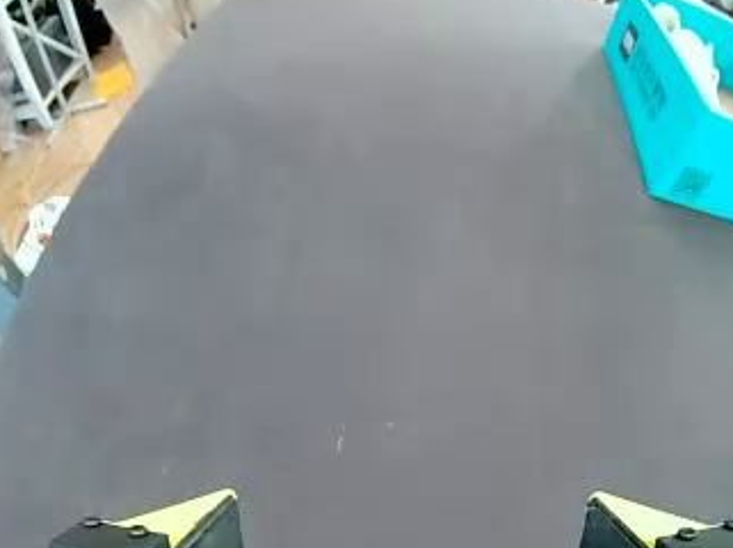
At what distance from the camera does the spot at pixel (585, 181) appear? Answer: 484 mm
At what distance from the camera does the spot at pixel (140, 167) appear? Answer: 489 mm
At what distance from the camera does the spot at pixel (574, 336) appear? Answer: 380 mm
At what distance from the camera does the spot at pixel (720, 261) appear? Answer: 431 mm
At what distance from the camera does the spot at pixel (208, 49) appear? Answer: 626 mm
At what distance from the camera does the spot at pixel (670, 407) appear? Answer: 342 mm
